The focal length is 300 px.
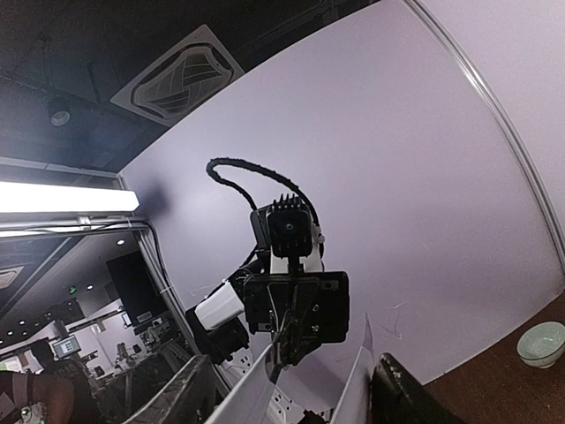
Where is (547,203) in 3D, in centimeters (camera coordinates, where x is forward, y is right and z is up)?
(57.0, 67.4, 1.7)

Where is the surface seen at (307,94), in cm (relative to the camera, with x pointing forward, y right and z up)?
(72.5, 5.3, 29.3)

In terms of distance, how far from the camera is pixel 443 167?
0.65 m

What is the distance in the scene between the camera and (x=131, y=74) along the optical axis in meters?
2.10

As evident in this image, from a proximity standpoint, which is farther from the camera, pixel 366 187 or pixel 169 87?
pixel 169 87

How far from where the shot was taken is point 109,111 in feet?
7.34

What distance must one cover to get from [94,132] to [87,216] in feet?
7.51

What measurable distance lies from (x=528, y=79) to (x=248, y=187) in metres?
0.72

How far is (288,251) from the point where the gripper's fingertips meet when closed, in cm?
17.9

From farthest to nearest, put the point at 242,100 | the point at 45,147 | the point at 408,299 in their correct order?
the point at 45,147 > the point at 242,100 > the point at 408,299

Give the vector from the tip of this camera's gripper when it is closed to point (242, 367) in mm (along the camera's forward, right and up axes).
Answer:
(442, -90, -256)

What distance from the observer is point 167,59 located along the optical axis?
2128 mm

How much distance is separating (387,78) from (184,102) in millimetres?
2425

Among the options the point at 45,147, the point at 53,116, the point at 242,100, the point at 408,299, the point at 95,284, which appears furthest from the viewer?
the point at 95,284

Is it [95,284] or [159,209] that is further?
[95,284]

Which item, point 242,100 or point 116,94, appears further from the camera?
point 116,94

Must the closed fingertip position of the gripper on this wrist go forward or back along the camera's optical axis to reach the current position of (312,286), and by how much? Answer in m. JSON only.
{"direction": "forward", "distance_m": 0.163}

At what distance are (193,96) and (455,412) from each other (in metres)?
2.94

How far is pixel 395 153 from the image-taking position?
26.70 inches

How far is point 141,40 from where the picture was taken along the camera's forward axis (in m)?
1.90

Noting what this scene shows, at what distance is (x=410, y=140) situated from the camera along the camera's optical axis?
67.0cm

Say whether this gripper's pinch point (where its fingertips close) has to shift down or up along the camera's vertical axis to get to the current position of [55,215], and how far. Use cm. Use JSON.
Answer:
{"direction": "up", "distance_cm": 4.5}

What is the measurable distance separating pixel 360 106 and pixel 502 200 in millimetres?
435

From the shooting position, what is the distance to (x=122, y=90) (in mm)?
2131

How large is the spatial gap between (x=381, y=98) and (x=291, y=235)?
1.865 feet

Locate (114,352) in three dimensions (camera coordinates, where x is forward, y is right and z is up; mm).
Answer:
(2771, -1976, -1633)

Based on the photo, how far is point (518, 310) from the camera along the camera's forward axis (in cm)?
59.4
